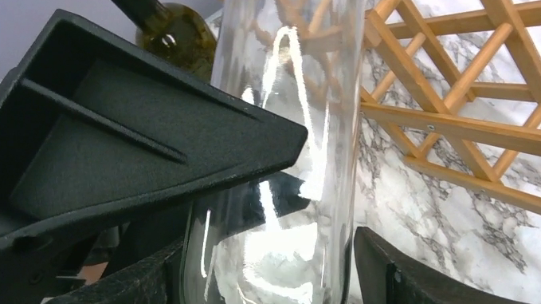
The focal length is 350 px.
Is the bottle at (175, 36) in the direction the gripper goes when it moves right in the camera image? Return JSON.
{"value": "no"}

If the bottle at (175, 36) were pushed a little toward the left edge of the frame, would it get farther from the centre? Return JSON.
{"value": "yes"}

